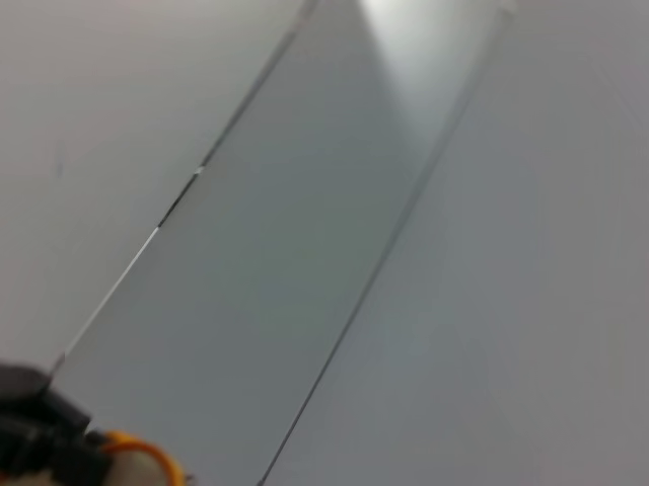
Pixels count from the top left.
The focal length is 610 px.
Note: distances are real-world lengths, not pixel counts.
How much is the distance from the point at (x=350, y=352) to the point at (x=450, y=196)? approximately 21.0 cm
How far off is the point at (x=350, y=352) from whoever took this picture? approximately 63.6 cm
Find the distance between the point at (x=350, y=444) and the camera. approximately 57.8 cm
